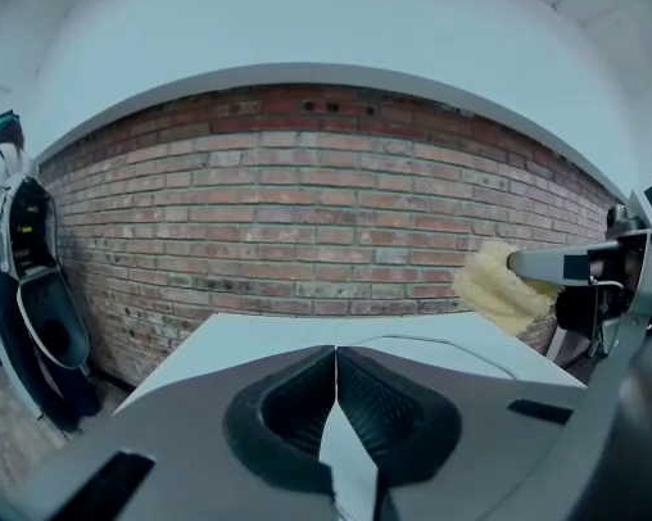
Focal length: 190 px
**How far away does point (467, 187) sit from the point where this was shot? A rough figure will do. Answer in a sentence.**
The distance between the camera and point (467, 187) comes out to 544 millimeters.

**In this picture, how far from the camera is point (506, 217)? A rough figure will do. Tell me briefly.**
Point (506, 217) is at a depth of 563 millimeters.

**Which of point (316, 204) and point (376, 412) is at the front, depth-wise? Answer in a sentence.**
Between point (316, 204) and point (376, 412), the one that comes first in depth is point (376, 412).

**Range to point (375, 231)? A rough figure will do. Answer in a sentence.**
From the viewpoint of this photo, point (375, 231) is 574 millimeters away.

**I want to know how far point (306, 303) is from the camera. A rough figure will do. Tell me briefly.**
The range from the camera to point (306, 303) is 617 millimeters.

